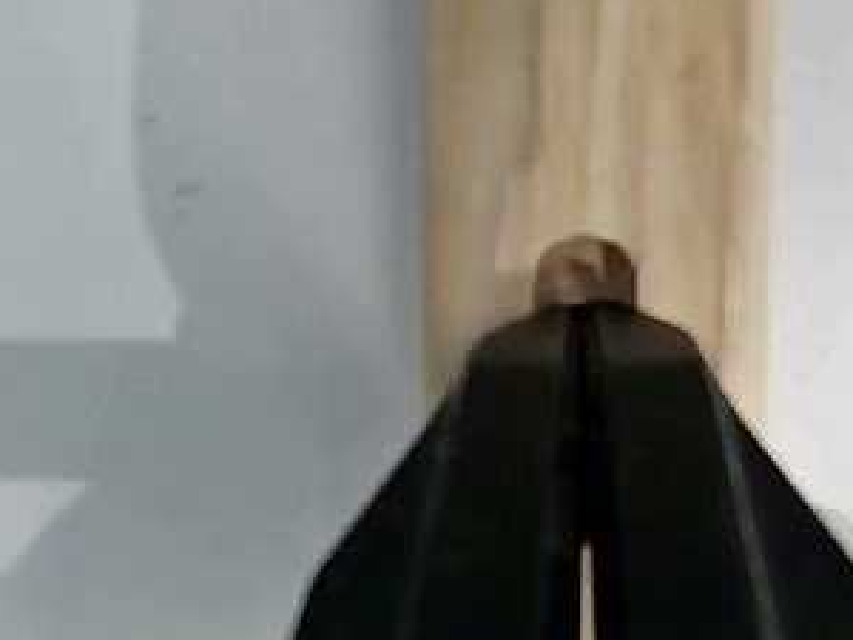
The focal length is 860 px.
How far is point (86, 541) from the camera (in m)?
0.109
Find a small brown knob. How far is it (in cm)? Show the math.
Location: (587, 271)
Opposite edges: (536, 274), (636, 268)
Span in pixels = sqrt((636 - 536)^2 + (274 - 268)^2) = 100 px
Actual span: about 1.2 cm
Depth = focal length * actual span / span in pixels = 860 * 1.2 / 100 = 10.3 cm
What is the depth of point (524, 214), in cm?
10.1
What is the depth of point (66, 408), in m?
0.110
